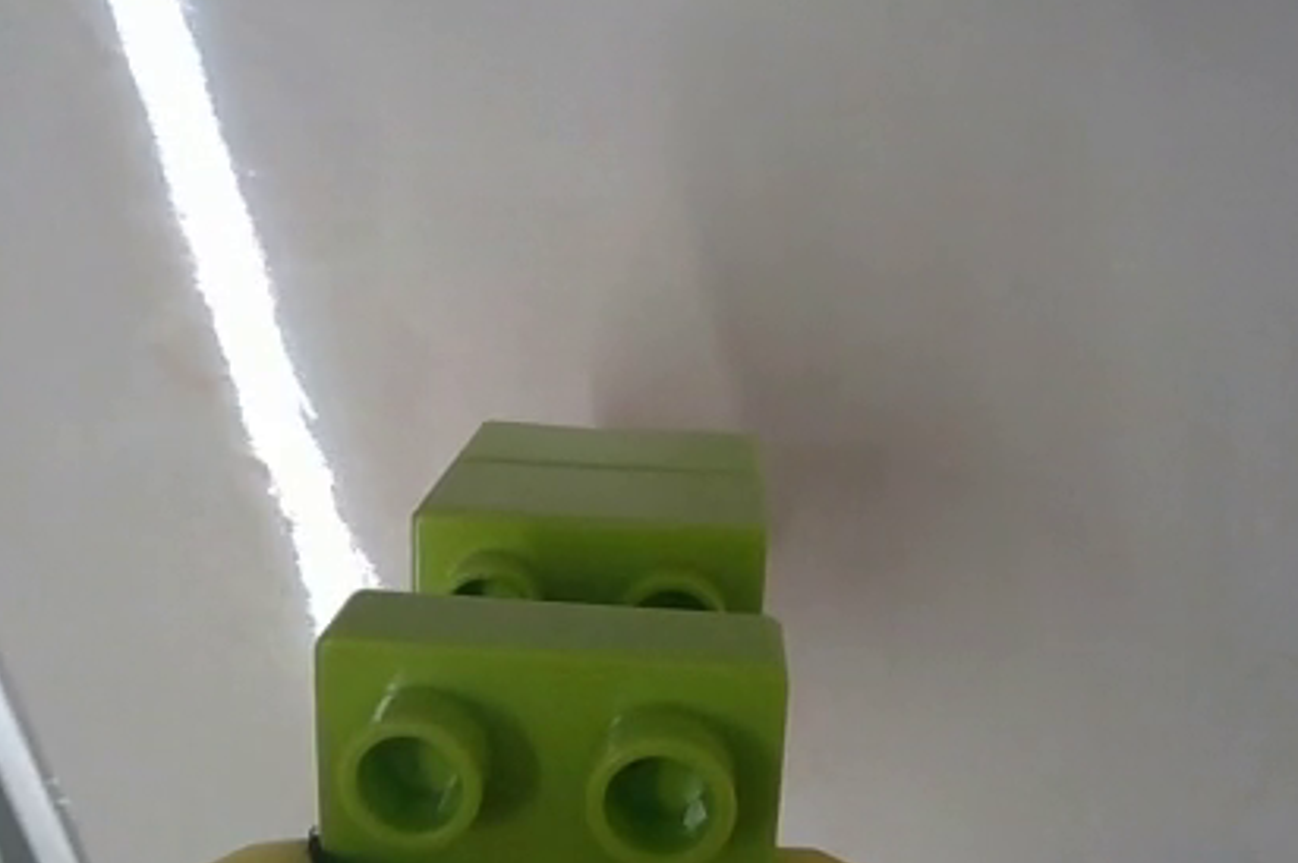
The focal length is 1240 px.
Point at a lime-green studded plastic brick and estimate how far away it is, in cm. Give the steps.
Location: (543, 511)
Opposite edges: (424, 505), (764, 525)
Apparent span = √((764 − 424)² + (525 − 505)²) = 341 px
Real span ≈ 3.1 cm
Depth = focal length × real span ÷ apparent span = 1240 × 3.1 ÷ 341 = 11.3 cm
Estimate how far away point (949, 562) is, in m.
0.207
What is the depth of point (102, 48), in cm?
20.0
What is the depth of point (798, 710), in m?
0.220
